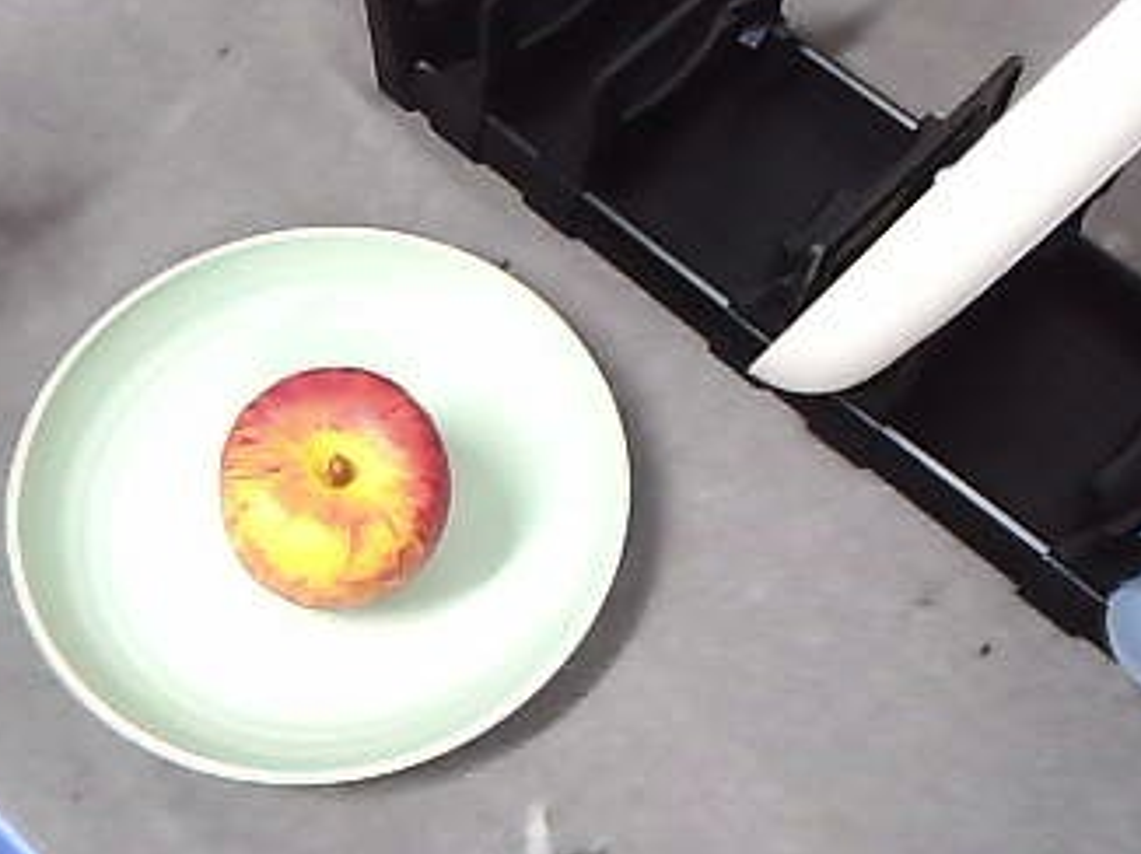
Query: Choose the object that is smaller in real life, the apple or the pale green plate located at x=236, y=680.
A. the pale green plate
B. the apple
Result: B. the apple
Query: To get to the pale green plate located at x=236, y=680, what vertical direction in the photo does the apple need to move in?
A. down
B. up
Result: A. down
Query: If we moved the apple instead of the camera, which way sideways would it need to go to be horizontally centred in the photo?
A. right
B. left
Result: A. right
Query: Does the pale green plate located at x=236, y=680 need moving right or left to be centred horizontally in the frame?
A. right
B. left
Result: A. right
